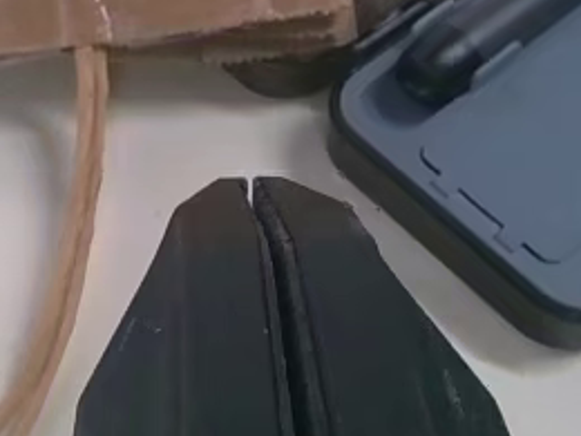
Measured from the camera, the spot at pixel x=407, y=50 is 203 mm away.
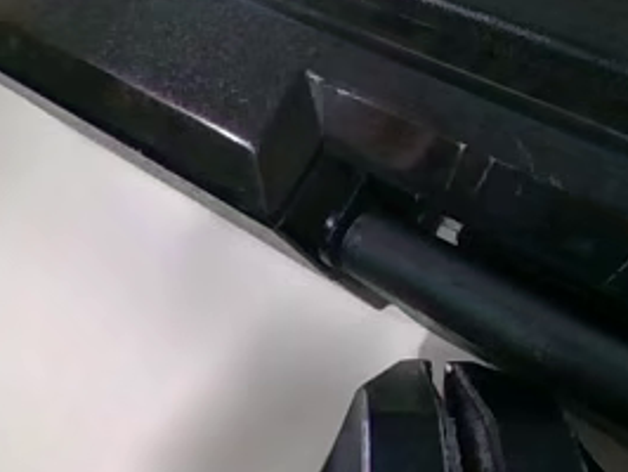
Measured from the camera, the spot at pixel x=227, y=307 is 121 mm away.
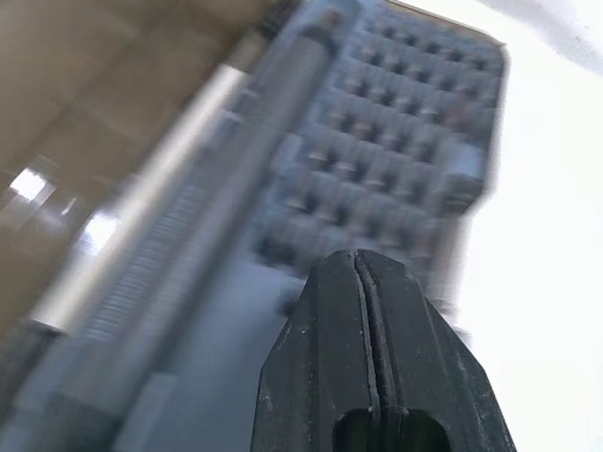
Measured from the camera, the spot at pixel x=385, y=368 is 60 mm away.
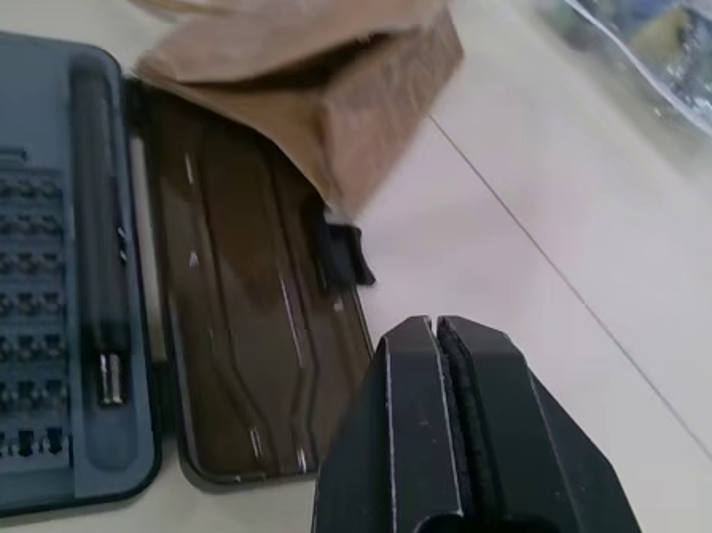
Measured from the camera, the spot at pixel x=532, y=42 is 490 mm away.
